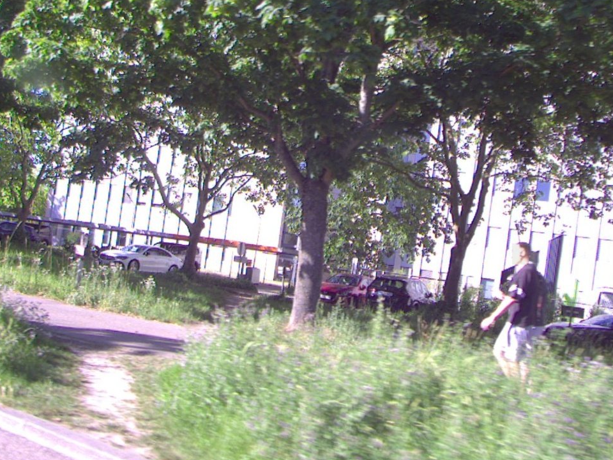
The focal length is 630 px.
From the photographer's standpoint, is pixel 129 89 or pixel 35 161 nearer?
pixel 129 89

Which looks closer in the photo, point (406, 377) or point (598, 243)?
point (406, 377)

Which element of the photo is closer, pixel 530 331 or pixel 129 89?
pixel 530 331

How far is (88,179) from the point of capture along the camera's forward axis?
44.9 feet

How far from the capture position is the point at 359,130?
11.2 m

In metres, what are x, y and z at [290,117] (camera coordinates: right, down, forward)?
(-0.24, -1.62, 9.58)

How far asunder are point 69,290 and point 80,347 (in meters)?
5.26

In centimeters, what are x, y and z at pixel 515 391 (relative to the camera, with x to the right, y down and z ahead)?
(151, 112, 446)

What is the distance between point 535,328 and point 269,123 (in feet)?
21.1

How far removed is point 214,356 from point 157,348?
2.84m

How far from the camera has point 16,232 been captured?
1290 inches

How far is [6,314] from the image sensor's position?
725cm

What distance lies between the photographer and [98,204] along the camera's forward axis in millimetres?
68774

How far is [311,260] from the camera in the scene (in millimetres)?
11772

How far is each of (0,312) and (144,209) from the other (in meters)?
61.9

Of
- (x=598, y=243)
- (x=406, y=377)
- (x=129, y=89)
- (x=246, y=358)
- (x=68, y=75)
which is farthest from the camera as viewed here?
(x=598, y=243)

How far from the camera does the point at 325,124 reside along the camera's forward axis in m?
9.59

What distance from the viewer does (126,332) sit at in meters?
9.50

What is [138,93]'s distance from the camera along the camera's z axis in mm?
11015

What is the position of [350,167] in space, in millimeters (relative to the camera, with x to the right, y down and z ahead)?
(860, -1153, 12232)

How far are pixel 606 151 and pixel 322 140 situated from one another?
17.3 ft

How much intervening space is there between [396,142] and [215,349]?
789cm

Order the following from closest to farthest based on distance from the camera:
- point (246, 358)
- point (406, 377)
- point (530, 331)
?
point (406, 377) → point (246, 358) → point (530, 331)
